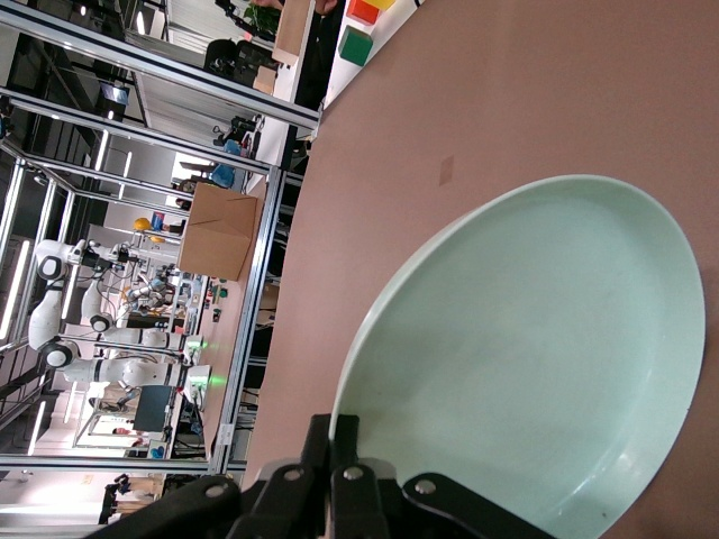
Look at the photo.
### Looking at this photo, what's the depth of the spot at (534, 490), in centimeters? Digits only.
19.8

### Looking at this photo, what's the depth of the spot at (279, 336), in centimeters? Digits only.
99.9

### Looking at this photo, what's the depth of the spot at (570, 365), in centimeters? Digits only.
19.0

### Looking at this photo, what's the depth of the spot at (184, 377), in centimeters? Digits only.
210.3

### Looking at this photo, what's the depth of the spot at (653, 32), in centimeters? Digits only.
25.9

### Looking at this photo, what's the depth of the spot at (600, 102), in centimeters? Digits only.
28.5

